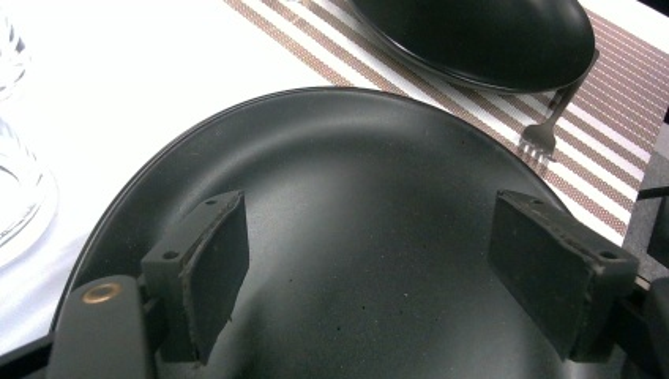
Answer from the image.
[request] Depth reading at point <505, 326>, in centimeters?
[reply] 14.8 centimetres
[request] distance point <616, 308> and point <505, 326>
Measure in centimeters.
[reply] 9.3 centimetres
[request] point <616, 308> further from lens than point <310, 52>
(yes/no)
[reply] No
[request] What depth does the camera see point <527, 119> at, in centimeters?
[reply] 24.8 centimetres
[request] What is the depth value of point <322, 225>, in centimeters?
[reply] 15.7 centimetres
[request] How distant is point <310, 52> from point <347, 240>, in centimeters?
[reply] 14.4 centimetres
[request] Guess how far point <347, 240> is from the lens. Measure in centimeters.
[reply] 15.6 centimetres
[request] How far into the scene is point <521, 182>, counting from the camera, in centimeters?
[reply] 17.1 centimetres
